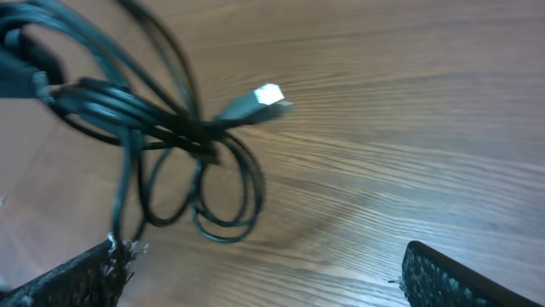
**The metal-tipped plug — how far ahead of the fingertips along the approach axis (centimeters)?**
About 8.9 cm.

**Tell me if the tool tip is pointed at the metal-tipped plug with no more than 4 cm of miss.**
Yes.

